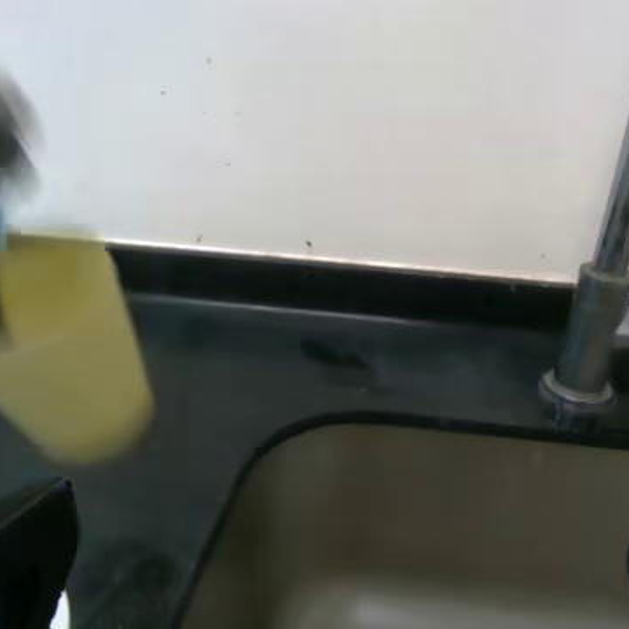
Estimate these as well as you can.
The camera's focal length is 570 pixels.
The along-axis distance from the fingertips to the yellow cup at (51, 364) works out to 11.0 cm.
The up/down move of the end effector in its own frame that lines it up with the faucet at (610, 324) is 10.8 cm down.
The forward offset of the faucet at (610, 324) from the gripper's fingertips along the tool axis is 27.0 cm.
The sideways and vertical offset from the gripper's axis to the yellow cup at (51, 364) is 11.7 cm left and 4.0 cm down.
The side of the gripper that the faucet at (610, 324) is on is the right.
